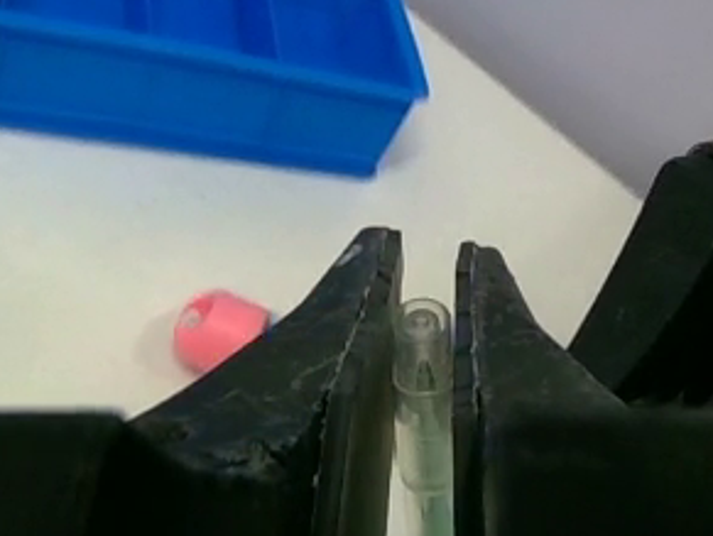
### In three-dimensional space, how far apart are the point at x=329, y=245 and the point at x=652, y=365? Round it.
44 centimetres

### How far back from the lens is the point at x=104, y=338? Round it.
52 centimetres

### Quick one: depth of the point at x=579, y=167? Round it.
78 centimetres

